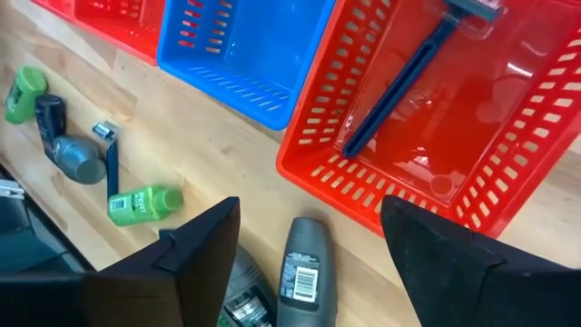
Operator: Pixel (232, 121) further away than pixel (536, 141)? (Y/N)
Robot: Y
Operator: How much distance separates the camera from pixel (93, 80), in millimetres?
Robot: It's roughly 341 mm from the lens.
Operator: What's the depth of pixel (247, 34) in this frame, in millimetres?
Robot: 225 mm.
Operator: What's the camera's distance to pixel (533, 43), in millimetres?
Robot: It's roughly 151 mm from the lens.
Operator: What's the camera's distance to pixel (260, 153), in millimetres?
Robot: Roughly 247 mm.
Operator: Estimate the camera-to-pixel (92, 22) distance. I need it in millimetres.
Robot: It's 243 mm away.
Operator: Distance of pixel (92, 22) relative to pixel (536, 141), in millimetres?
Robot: It's about 315 mm.
